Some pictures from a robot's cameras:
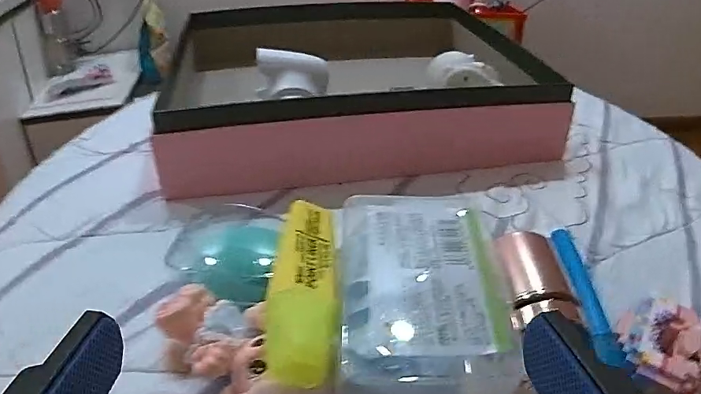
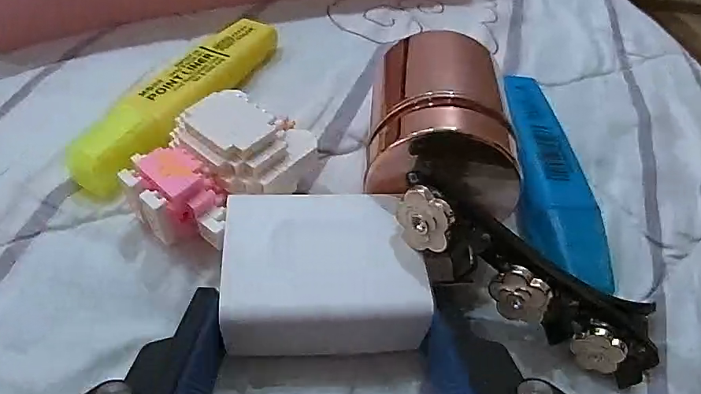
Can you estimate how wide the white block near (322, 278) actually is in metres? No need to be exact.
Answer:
0.05
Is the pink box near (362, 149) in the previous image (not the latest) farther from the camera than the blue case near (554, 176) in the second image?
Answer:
Yes.
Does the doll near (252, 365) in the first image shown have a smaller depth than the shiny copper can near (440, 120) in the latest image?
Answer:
No.
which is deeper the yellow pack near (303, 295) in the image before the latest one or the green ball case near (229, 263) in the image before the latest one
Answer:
green ball case
